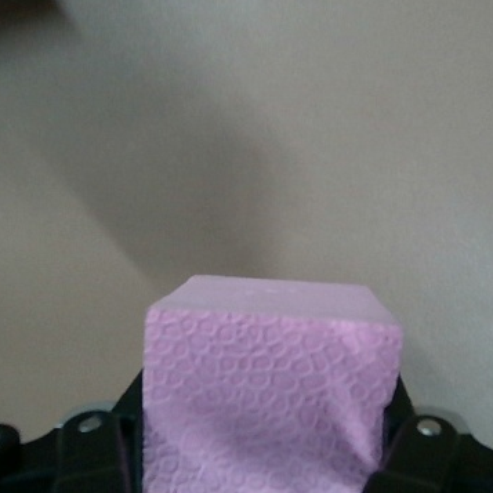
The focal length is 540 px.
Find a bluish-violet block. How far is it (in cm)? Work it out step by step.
Pixel: (269, 377)
Edge pixels: (144, 395), (387, 403)
Span in the image = √((387 − 144)² + (403 − 395)²) = 243 px
Actual span ≈ 5.3 cm
Depth = focal length × actual span ÷ span in the image = 540 × 5.3 ÷ 243 = 11.8 cm
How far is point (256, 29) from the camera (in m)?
0.263
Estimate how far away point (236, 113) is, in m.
0.267
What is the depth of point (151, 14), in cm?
26.2
